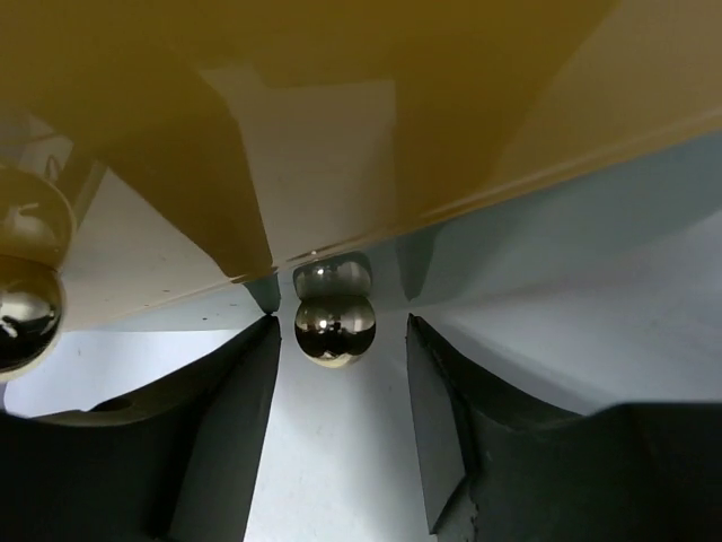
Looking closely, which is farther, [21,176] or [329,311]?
[329,311]

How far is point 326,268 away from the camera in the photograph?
4.83 inches

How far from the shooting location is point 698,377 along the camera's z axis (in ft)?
0.379

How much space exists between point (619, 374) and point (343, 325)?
81 millimetres

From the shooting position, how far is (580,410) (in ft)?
0.435

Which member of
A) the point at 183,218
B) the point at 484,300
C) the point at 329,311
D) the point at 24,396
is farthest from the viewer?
the point at 24,396

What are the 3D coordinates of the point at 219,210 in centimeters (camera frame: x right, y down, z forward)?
(-2.7, -1.3, 8.5)

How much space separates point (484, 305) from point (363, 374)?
63 mm

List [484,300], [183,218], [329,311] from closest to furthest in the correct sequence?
[183,218] < [329,311] < [484,300]

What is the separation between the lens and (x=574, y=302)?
0.138 m

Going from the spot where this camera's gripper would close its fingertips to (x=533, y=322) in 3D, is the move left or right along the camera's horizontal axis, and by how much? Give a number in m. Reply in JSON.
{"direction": "right", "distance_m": 0.063}

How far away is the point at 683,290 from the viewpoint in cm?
12.0

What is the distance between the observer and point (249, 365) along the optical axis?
10.9 cm

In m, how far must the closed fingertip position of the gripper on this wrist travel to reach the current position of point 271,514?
0.129

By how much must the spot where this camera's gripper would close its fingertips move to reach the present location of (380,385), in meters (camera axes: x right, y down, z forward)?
(0.014, 0.028, 0.034)

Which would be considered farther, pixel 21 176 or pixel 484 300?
pixel 484 300

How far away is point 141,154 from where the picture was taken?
0.217 ft

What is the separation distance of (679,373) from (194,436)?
0.123 meters

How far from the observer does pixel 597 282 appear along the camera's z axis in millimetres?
134

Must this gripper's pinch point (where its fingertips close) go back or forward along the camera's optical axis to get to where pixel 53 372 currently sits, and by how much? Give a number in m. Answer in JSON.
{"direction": "forward", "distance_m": 0.344}

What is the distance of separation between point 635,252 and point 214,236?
0.117 metres

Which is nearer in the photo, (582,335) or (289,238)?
(289,238)

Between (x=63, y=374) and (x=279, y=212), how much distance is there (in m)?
0.498

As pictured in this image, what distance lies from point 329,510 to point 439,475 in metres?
0.127

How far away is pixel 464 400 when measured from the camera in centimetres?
7.9

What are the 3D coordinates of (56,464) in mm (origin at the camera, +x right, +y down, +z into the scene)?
(-32, 20, 46)

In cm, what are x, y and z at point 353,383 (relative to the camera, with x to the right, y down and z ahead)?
(-0.3, 4.6, 19.3)
